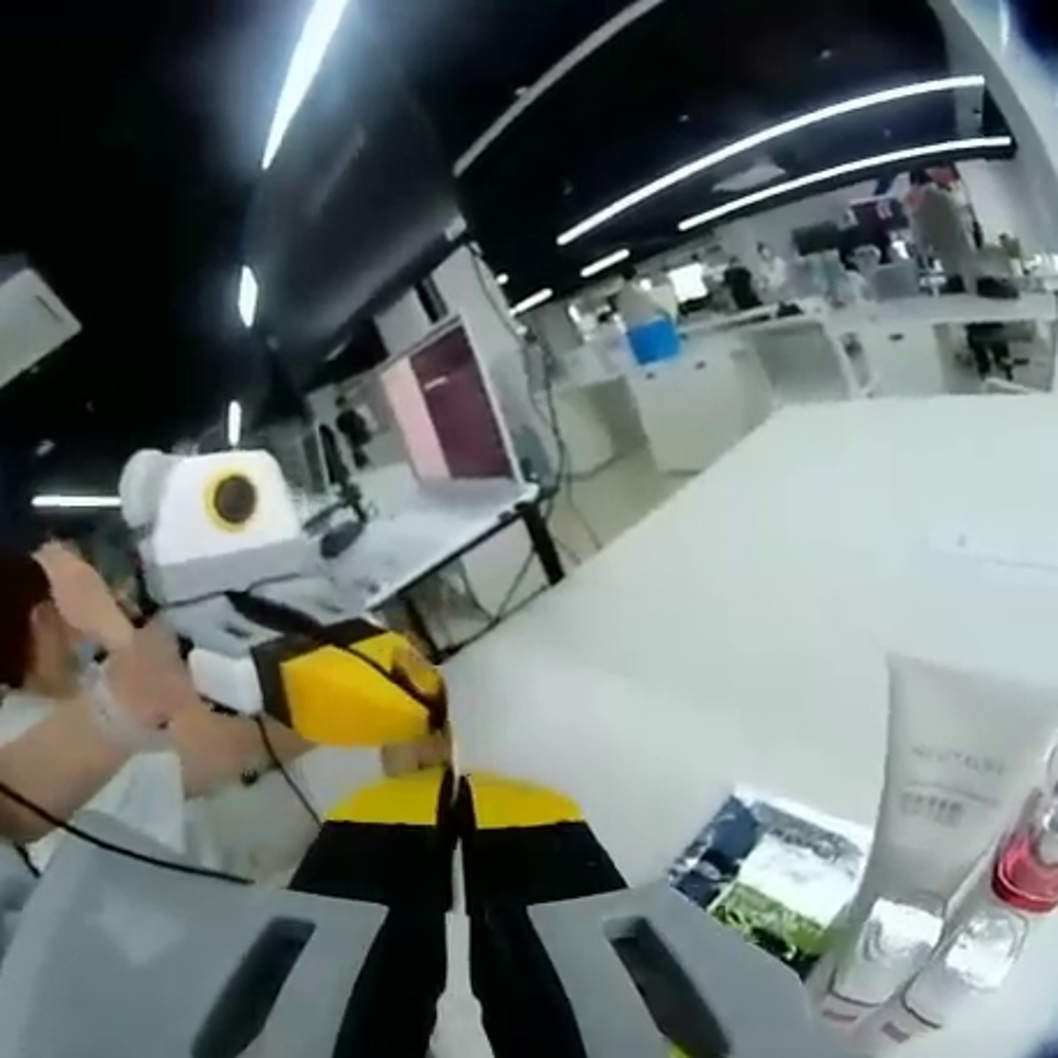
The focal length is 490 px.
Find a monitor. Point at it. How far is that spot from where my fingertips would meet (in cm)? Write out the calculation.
Where the fingertips would meet: pixel (500, 757), depth ≈ 12.8 cm
Monitor: pixel (437, 391), depth ≈ 68.2 cm
Forward = object depth − fingertip depth = 68.2 − 12.8 = 55.4 cm
Right of the fingertips ≈ -4.3 cm
Down from the fingertips ≈ -29.6 cm
Straight-line distance = √(forward² + right² + down²) = √(55.4² + (-4.3)² + (-29.6)²) = 63.0 cm
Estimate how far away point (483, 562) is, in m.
2.067
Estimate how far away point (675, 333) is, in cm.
268.5
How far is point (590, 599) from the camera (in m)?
0.584
